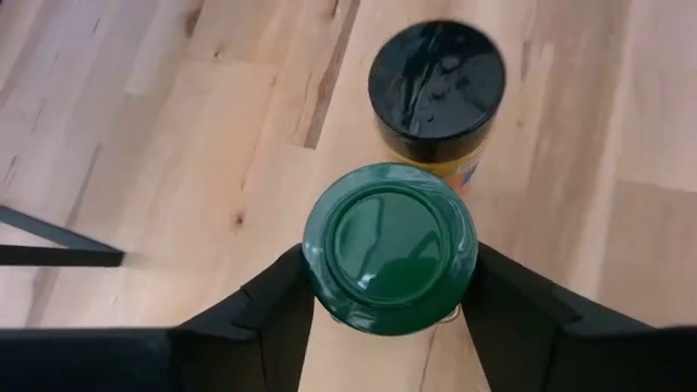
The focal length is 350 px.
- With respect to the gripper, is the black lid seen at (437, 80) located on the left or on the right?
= right
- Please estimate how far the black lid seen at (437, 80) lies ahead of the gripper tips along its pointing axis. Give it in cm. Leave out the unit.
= 2.3
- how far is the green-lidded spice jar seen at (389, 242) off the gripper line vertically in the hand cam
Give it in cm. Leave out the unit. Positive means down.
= -1.5
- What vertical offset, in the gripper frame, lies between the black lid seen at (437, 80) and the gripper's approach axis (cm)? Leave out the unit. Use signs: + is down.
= -5.3
